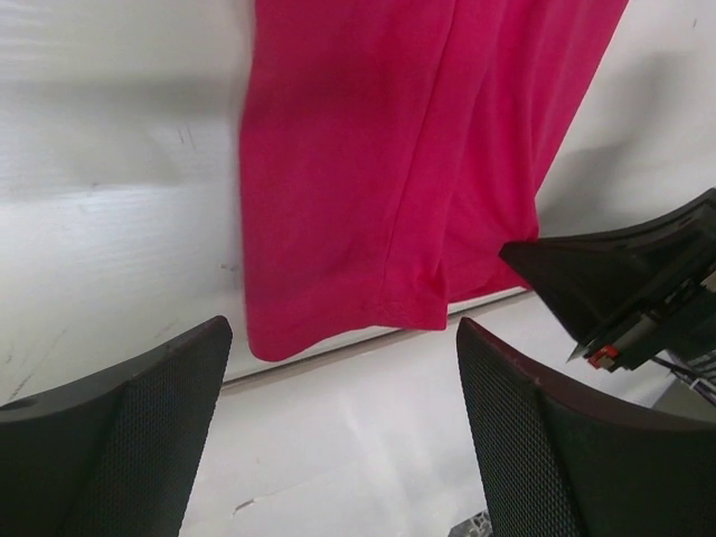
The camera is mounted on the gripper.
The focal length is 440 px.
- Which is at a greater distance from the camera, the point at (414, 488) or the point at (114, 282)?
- the point at (414, 488)
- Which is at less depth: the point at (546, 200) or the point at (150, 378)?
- the point at (150, 378)
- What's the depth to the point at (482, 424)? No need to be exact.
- approximately 4 inches
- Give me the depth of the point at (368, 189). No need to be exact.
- approximately 8 inches
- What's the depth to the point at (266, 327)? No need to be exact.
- approximately 9 inches
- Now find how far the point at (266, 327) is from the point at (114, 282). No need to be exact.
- approximately 3 inches
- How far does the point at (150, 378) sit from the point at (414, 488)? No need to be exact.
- approximately 18 inches
